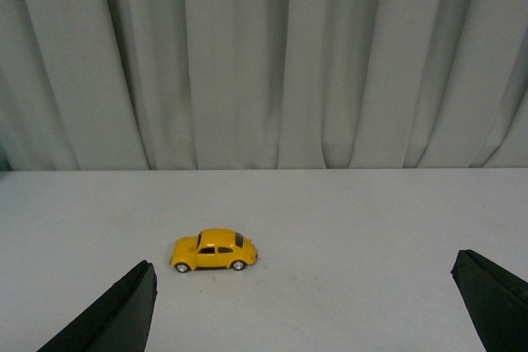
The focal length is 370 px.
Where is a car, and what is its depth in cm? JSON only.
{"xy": [218, 247], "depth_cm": 42.4}
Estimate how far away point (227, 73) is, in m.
0.56
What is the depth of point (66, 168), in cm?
68.4
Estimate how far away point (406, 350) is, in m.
0.37
